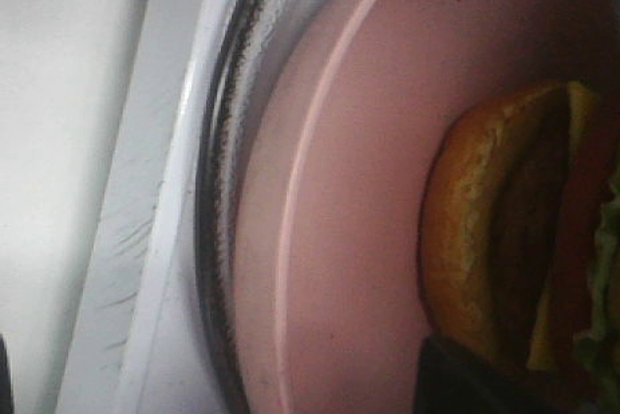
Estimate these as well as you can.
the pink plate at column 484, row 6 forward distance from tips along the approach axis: 0.140 m
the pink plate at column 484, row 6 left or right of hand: Right
